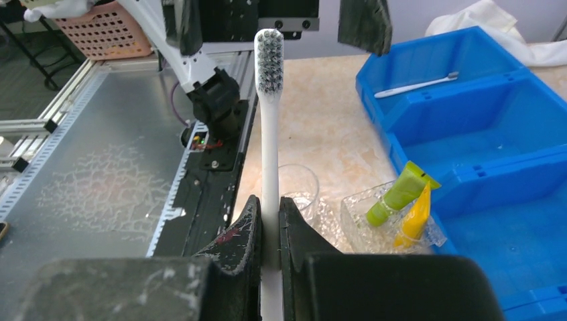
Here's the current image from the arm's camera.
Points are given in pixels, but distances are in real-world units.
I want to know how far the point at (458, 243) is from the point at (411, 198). approx. 12.6 cm
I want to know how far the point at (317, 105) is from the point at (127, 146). approx. 43.5 cm
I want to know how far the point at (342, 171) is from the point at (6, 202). approx. 69.1 cm
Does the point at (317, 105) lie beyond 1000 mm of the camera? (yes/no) no
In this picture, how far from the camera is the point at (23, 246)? approx. 52.6 cm
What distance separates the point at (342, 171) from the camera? approx. 53.2 cm
